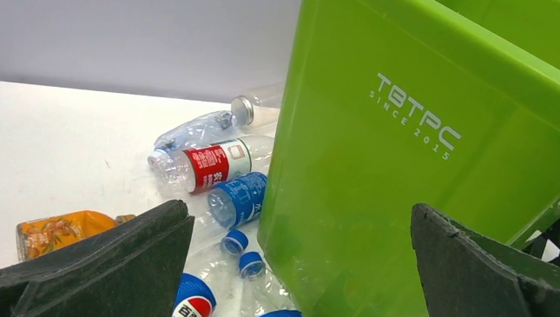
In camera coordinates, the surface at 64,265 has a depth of nine centimetres.
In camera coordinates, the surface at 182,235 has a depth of fourteen centimetres.
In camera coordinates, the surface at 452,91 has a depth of twenty-one centimetres.
